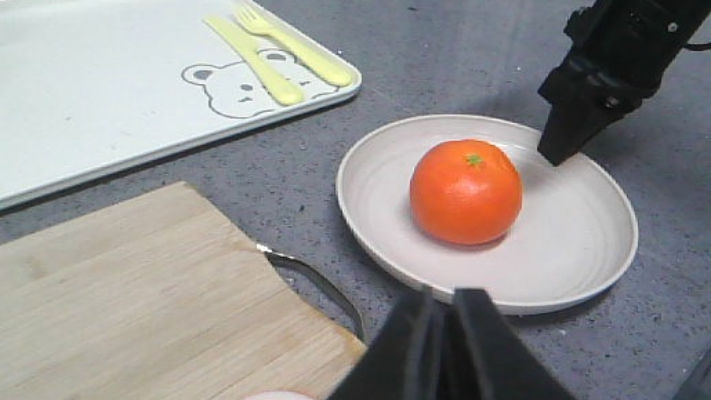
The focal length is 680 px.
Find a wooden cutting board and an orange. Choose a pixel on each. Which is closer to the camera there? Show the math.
Wooden cutting board: at (147, 316), depth ~ 33.6 cm
Orange: at (465, 189), depth ~ 41.2 cm
Comparison: 33.6 < 41.2
Answer: wooden cutting board
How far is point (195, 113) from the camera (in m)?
0.508
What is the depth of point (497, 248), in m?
0.443
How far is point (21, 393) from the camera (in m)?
0.291
